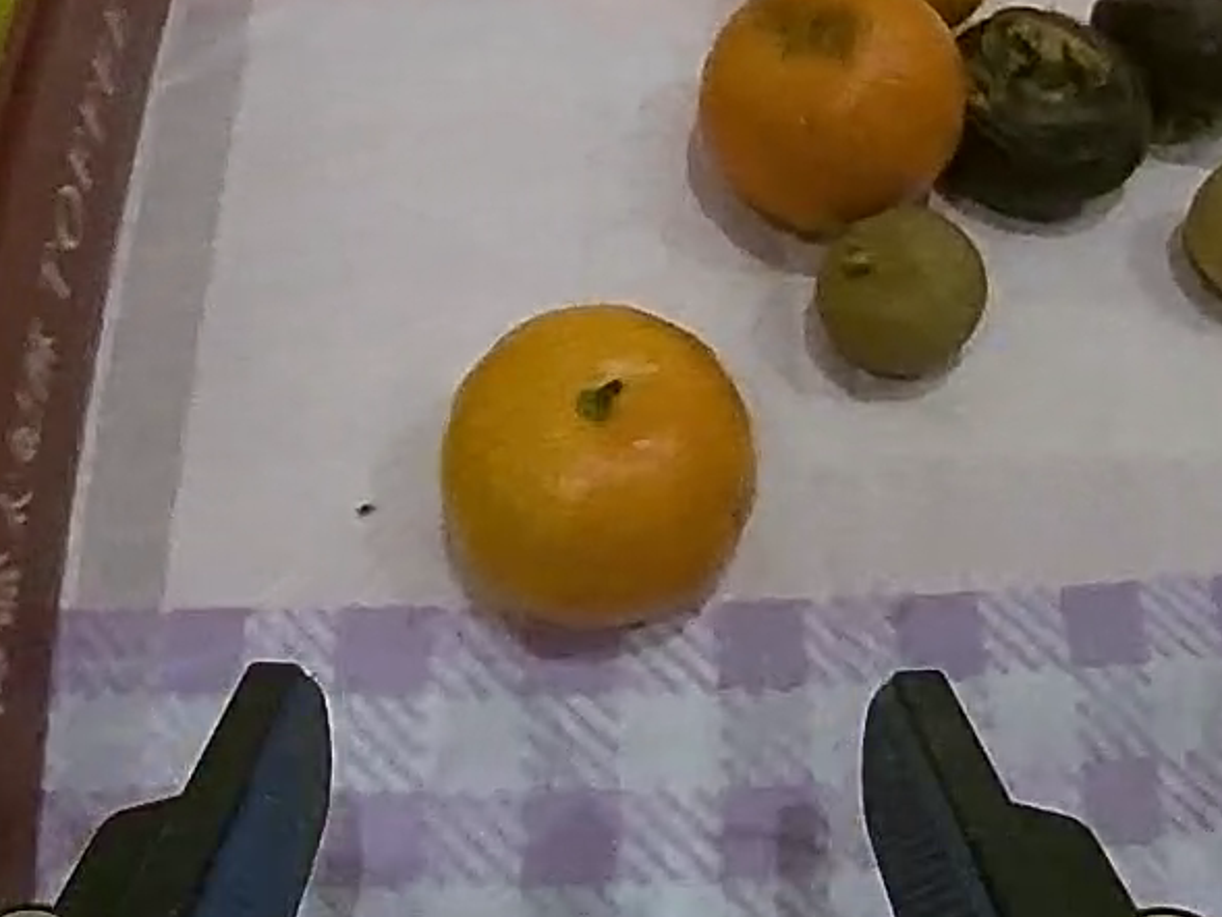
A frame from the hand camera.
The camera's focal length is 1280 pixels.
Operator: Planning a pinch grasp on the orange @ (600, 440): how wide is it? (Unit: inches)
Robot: 1.5 in.
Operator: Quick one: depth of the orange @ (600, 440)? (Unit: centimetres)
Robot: 15.4 cm.
